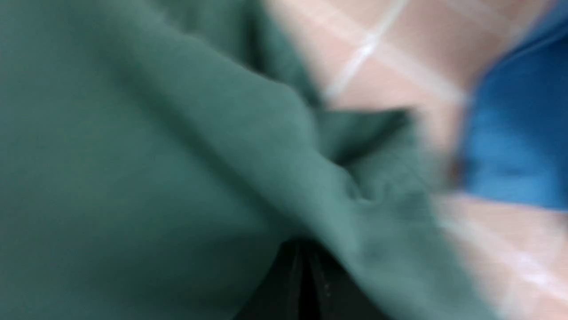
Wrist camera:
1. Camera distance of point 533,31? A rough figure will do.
The camera is 15 cm from point 533,31.
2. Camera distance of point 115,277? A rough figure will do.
The camera is 13 cm from point 115,277.
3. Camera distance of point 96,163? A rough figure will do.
The camera is 14 cm from point 96,163.
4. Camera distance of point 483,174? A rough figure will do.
The camera is 14 cm from point 483,174.
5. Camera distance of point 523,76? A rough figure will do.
The camera is 14 cm from point 523,76.
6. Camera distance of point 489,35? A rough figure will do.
The camera is 16 cm from point 489,35.
